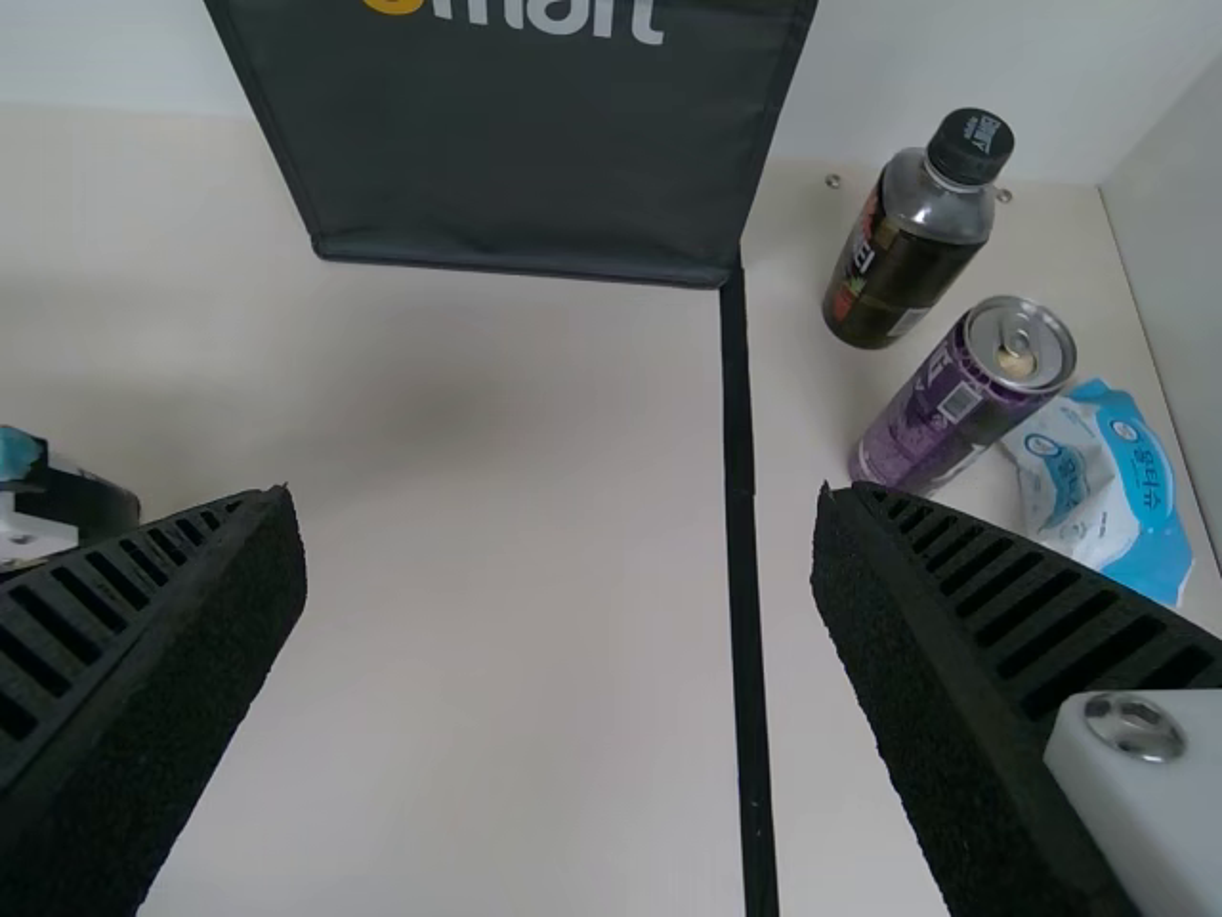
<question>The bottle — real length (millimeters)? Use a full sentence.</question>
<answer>At full length, the bottle measures close to 164mm.</answer>
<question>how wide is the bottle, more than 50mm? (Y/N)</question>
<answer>Y.</answer>
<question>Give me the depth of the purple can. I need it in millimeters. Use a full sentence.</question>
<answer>The picture puts the purple can at a depth of 368mm.</answer>
